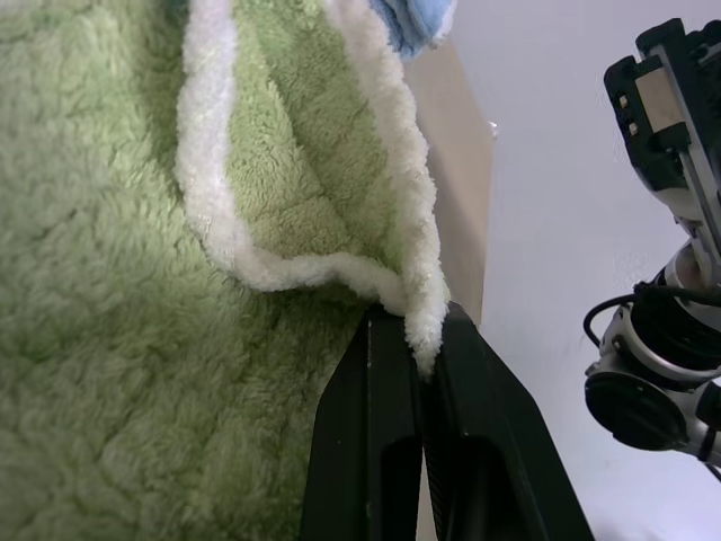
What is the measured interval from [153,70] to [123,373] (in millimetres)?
53

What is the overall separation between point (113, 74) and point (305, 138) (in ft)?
0.142

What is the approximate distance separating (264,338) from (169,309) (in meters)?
0.019

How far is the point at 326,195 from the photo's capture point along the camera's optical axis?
0.104 metres

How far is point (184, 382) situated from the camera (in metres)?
0.075

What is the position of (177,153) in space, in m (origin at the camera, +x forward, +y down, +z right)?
(0.078, -0.021, -0.032)

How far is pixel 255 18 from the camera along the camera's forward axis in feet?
0.317

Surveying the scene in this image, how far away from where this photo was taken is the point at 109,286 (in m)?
0.067

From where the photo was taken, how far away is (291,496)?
2.87 inches

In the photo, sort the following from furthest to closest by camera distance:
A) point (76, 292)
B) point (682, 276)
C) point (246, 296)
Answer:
point (682, 276)
point (246, 296)
point (76, 292)

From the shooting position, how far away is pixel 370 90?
9.7cm

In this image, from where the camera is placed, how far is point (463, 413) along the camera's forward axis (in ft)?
0.201

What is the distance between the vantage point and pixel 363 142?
0.097m

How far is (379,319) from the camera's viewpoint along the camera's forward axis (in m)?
0.074

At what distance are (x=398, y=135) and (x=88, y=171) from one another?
56 mm

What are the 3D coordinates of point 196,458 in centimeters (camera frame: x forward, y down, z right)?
(7.2, 3.0, -2.7)

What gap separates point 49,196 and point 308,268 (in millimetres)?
41

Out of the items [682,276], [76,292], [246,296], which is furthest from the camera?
[682,276]

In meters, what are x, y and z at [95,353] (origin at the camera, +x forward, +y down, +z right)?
(0.066, 0.012, -0.040)

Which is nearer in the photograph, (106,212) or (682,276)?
(106,212)

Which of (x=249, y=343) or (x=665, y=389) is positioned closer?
(x=249, y=343)

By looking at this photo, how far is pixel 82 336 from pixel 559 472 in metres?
0.070
